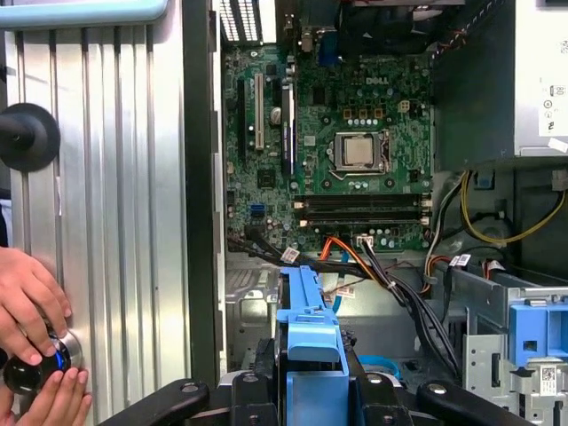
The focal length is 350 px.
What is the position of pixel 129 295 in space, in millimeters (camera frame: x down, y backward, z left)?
(97, -441, 193)

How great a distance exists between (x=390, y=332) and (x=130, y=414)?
0.40m

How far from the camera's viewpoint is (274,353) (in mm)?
138

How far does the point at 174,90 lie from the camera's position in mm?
433

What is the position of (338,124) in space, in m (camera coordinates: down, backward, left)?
(-0.110, -0.415, -0.066)

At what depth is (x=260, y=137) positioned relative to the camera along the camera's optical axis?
40.2 cm

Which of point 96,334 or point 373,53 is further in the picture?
point 96,334

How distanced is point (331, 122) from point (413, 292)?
0.21m

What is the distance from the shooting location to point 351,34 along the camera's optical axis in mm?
322

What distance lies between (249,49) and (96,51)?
0.19m

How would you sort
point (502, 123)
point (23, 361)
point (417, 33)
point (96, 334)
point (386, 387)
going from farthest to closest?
point (96, 334) → point (23, 361) → point (417, 33) → point (502, 123) → point (386, 387)

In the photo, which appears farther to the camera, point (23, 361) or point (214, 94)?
point (23, 361)

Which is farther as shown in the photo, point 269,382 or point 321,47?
point 321,47

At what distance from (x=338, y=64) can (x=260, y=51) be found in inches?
3.67

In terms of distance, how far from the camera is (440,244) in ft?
1.41

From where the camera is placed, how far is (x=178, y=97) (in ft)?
1.43

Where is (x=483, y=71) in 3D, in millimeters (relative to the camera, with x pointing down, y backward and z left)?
(-134, -319, -184)

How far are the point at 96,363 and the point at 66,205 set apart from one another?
0.21 m

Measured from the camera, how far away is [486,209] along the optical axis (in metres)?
0.43

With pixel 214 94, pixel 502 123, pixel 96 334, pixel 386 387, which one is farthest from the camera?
pixel 96 334

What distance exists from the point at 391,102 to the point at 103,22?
0.35m

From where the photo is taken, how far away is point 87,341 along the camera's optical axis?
0.45 meters

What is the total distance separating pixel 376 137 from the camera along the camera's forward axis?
0.41 m
